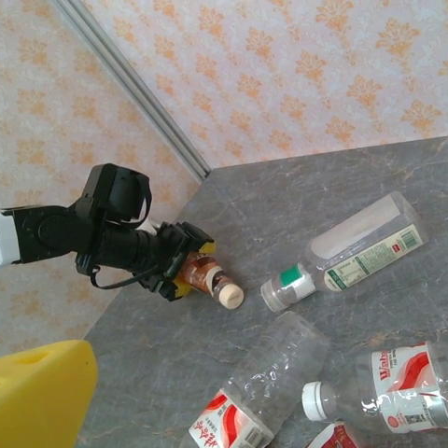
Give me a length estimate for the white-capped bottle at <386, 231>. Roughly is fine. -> 20 centimeters.
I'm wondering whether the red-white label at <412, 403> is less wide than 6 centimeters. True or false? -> True.
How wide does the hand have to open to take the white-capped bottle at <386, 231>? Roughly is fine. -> 7 centimeters.
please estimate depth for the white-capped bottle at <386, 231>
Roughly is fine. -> 40 centimeters.
